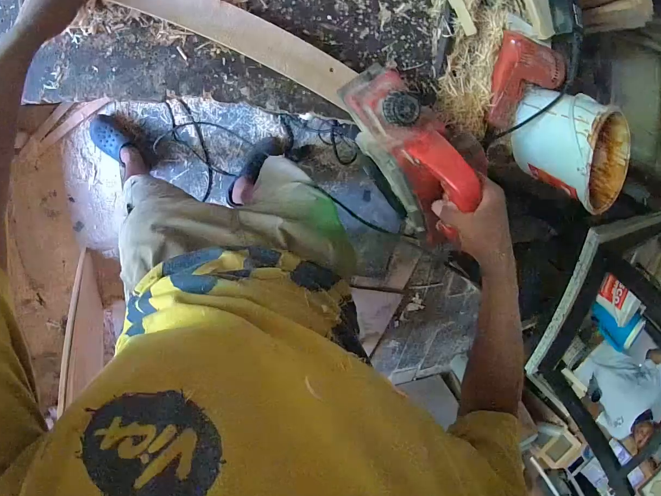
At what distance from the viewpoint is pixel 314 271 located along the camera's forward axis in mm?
509

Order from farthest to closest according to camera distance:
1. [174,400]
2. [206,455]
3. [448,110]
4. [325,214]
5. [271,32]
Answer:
[325,214]
[448,110]
[271,32]
[174,400]
[206,455]

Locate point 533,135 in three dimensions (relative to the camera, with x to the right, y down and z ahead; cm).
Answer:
(36.6, -18.3, 48.1)

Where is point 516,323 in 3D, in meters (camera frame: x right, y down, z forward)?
(0.235, 0.093, 0.361)

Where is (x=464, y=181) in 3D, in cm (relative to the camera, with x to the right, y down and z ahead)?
(14.4, -6.7, 32.8)

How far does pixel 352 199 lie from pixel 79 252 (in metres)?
1.17

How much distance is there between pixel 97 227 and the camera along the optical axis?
1.09 meters

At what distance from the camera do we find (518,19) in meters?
0.42

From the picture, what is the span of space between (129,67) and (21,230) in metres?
1.25

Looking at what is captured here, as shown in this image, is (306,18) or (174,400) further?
(306,18)

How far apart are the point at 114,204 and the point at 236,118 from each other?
575 mm

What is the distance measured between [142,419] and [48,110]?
125.8cm

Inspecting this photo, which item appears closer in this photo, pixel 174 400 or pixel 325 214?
pixel 174 400

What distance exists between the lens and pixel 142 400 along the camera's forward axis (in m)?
0.15

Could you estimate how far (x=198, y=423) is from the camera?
0.505 feet

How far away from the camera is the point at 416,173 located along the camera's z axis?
0.37 m

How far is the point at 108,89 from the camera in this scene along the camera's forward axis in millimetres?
335

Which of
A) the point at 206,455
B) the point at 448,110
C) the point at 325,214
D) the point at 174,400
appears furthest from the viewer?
the point at 325,214

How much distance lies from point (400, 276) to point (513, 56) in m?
1.34

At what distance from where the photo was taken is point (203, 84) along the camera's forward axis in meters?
0.38

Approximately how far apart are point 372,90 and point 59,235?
1370mm

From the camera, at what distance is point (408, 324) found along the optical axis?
1930 millimetres
